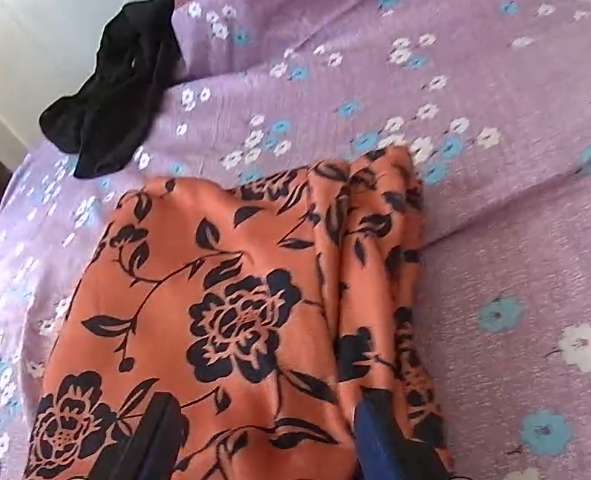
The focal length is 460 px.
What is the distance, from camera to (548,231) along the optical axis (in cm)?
23.2

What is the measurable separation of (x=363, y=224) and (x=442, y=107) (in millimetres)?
194

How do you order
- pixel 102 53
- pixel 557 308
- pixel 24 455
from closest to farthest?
pixel 557 308 → pixel 24 455 → pixel 102 53

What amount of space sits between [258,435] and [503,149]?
0.823 feet

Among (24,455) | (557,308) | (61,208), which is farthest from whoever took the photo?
(61,208)

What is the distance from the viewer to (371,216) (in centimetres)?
23.0

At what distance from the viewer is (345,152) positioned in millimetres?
377

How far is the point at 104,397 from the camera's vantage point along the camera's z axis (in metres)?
0.22

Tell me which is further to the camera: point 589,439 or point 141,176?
point 141,176

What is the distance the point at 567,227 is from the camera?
227mm

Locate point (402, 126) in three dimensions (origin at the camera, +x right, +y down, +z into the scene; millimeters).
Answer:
(89, -95, 365)

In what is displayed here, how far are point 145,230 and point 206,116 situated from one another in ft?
0.99

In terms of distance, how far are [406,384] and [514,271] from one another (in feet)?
0.33

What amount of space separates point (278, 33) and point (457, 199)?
0.42 metres

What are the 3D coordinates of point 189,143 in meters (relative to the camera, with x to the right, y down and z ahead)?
(-0.128, -0.120, 0.542)

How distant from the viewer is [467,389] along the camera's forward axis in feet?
0.64

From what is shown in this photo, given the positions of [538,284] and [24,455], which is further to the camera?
[24,455]

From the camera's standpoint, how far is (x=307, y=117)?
0.45 metres

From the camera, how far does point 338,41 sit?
0.52 m

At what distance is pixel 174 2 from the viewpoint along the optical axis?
2.128 feet

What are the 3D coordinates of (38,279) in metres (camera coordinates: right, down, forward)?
(-0.317, 0.044, 0.498)

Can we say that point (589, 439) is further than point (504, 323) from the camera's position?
No

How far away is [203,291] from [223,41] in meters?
0.48
